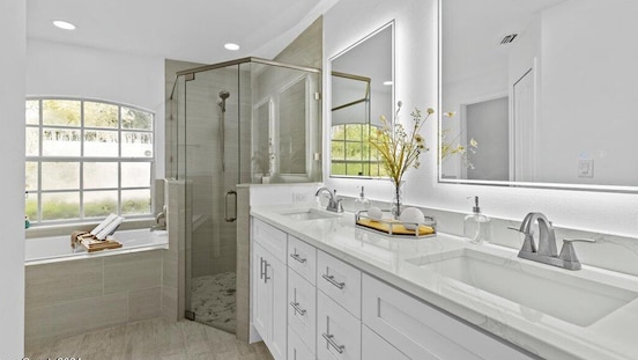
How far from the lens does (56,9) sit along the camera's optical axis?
8.12 ft

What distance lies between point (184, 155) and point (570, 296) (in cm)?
294

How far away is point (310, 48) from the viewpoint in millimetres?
2764

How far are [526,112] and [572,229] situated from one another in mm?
436

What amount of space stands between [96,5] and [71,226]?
7.28ft

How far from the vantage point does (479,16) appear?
4.41 ft

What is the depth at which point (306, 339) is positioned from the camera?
1.41 metres

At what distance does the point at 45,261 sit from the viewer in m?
2.24

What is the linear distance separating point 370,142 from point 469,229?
789mm

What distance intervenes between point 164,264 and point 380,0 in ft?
8.45

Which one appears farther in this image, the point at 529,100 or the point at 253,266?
the point at 253,266

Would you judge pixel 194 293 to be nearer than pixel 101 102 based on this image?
Yes

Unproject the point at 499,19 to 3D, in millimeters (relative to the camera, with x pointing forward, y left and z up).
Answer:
(1266, -739, 658)

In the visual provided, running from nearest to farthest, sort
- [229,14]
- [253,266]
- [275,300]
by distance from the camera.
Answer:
[275,300] → [253,266] → [229,14]

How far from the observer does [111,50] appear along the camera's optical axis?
11.1ft

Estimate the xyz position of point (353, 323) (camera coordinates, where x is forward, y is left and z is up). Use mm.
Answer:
(1066, -114, -481)

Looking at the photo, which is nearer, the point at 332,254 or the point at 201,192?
the point at 332,254

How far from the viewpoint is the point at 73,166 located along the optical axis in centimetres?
340

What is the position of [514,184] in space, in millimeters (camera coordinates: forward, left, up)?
(1217, -759, -17)

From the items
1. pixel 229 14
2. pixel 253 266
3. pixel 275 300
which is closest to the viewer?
pixel 275 300

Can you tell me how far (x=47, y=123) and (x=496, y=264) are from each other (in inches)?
165

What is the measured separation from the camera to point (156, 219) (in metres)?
3.60

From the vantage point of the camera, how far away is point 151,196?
12.2ft
